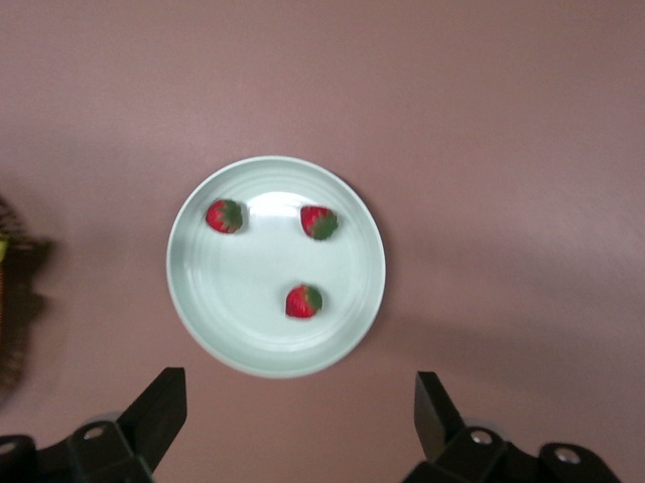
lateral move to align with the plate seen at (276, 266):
Left by 1.4 in.
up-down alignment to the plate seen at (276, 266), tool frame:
Up by 1.0 in.
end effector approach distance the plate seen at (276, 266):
8.2 in.
